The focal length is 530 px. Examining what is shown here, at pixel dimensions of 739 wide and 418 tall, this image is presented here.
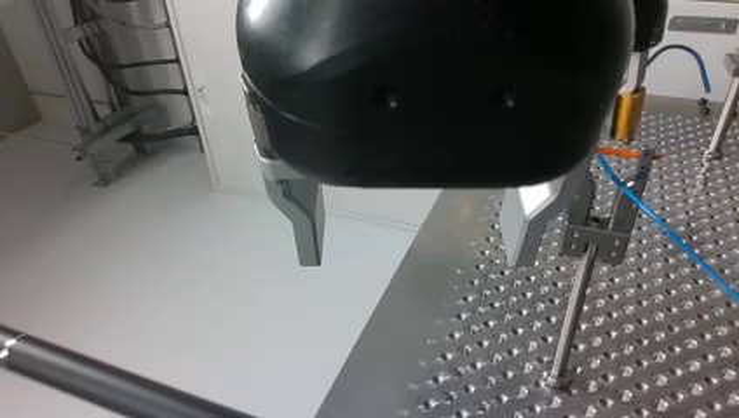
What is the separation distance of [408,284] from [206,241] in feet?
4.36

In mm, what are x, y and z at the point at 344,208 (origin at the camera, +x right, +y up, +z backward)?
(-96, 40, -1694)

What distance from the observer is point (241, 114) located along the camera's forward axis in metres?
1.62

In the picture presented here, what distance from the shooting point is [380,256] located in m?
1.55

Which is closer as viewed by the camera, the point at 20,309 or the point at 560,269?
the point at 560,269

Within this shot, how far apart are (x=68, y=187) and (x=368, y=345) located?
1912 millimetres

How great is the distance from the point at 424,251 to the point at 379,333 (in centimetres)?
10.1

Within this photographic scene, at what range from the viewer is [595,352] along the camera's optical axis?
1.175 feet

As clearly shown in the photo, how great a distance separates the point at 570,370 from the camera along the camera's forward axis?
0.35 metres

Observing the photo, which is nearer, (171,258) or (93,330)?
(93,330)

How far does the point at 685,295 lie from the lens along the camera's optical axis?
401 millimetres

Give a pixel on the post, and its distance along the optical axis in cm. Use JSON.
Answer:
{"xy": [576, 314], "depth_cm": 30.5}

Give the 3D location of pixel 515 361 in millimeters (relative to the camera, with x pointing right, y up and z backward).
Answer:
(94, -94, -355)

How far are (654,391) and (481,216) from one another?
0.21 m

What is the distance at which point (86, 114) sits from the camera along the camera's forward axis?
1.78m

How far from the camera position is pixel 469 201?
1.689ft

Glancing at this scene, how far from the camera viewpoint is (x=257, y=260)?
5.073ft

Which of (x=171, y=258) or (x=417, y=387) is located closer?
(x=417, y=387)
